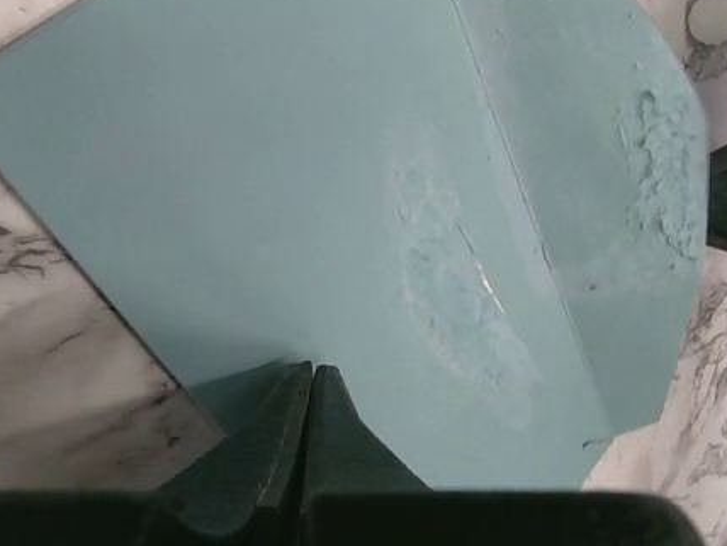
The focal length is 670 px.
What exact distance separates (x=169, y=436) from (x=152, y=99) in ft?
0.215

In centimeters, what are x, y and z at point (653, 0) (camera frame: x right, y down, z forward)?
(10.1, -9.5, 23.7)

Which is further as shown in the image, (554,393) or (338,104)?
(554,393)

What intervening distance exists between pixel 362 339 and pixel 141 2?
0.288 feet

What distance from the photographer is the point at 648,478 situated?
0.301m

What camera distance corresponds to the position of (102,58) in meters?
0.113

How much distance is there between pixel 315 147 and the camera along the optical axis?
0.478 feet

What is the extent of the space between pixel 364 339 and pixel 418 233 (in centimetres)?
3.0

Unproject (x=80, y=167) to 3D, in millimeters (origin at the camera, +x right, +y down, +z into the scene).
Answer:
(-49, -18, 113)

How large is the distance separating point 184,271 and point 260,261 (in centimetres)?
1.8

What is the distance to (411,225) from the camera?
0.552ft

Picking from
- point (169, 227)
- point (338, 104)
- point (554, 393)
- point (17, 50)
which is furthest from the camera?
point (554, 393)

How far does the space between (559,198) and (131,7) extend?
0.129 metres

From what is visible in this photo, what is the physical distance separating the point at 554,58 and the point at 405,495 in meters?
0.172

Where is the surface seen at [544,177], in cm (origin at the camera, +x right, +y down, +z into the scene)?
(5.2, -2.7, 19.3)

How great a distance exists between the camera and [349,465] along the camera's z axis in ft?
0.286

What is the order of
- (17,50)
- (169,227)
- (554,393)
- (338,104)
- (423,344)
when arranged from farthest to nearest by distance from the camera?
1. (554,393)
2. (423,344)
3. (338,104)
4. (169,227)
5. (17,50)

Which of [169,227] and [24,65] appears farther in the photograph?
[169,227]

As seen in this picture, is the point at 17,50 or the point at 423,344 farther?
the point at 423,344

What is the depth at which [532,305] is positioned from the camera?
0.204m

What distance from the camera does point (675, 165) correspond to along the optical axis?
19.7 cm

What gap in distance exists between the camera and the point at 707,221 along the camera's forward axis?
21.2 cm

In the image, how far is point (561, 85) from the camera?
18.5 cm
